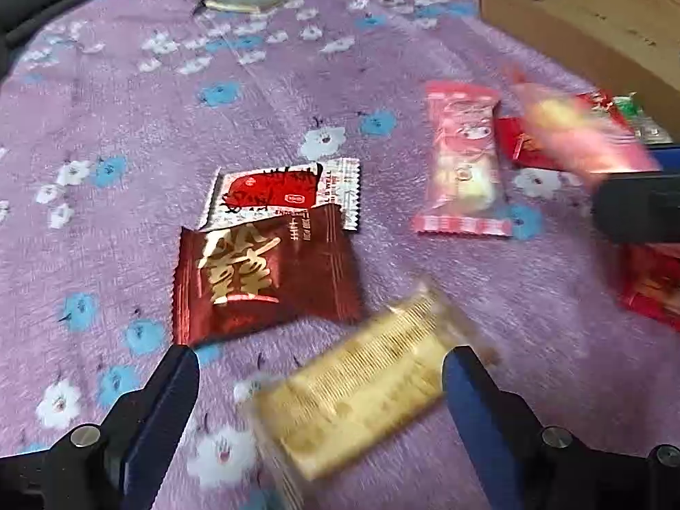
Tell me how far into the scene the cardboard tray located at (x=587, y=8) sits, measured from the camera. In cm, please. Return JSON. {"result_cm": 26.5}
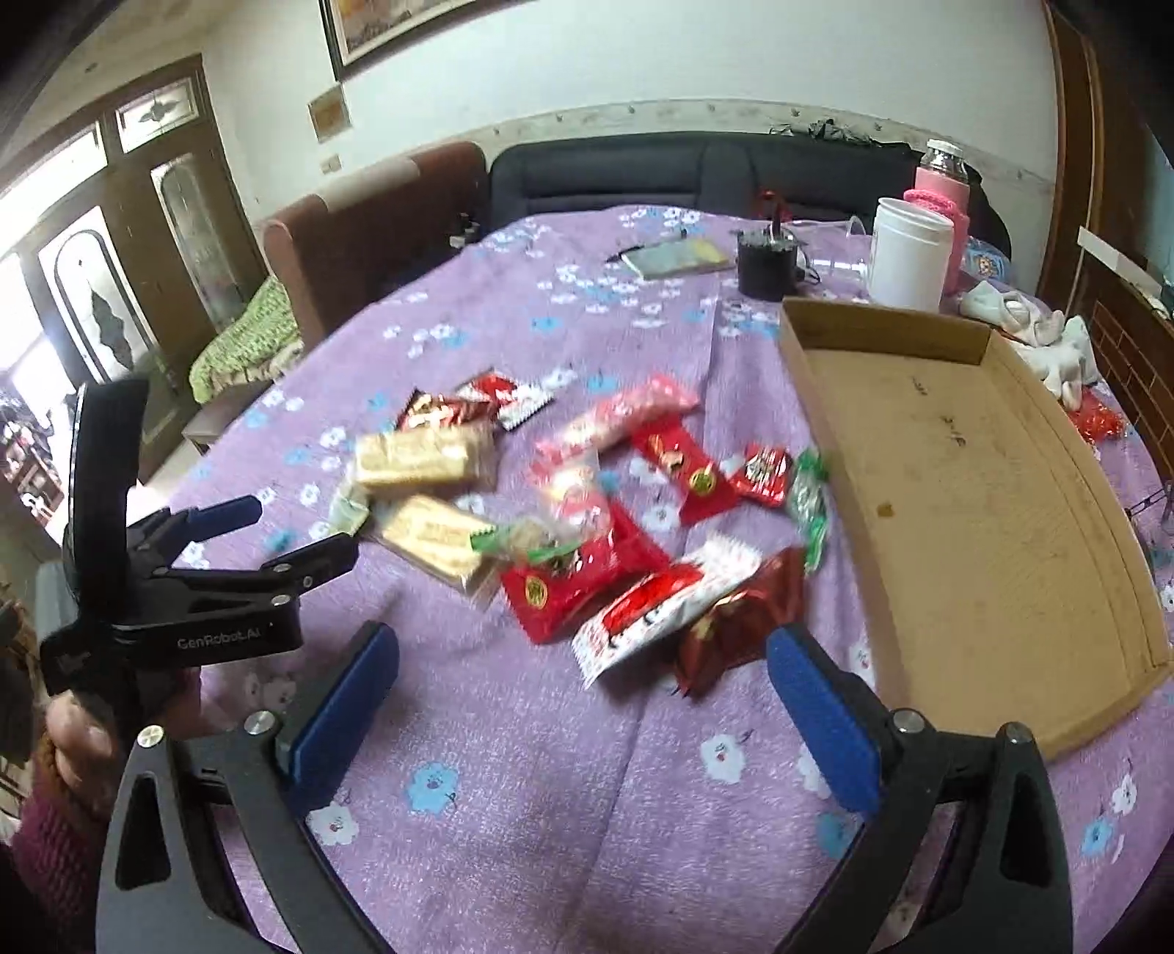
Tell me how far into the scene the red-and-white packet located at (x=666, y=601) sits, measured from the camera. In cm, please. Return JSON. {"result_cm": 15.8}
